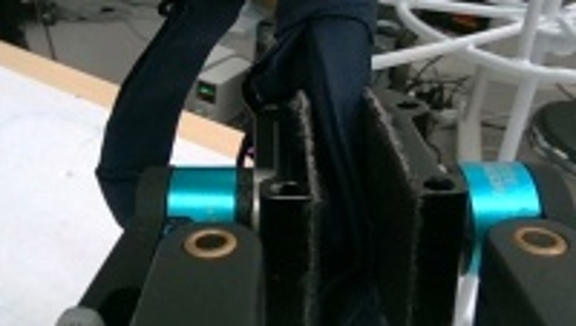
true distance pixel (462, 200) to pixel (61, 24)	262.1 cm
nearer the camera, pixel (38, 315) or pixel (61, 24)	pixel (38, 315)
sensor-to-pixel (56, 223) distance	39.7 cm
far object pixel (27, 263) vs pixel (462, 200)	pixel (27, 263)
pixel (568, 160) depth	105.8 cm
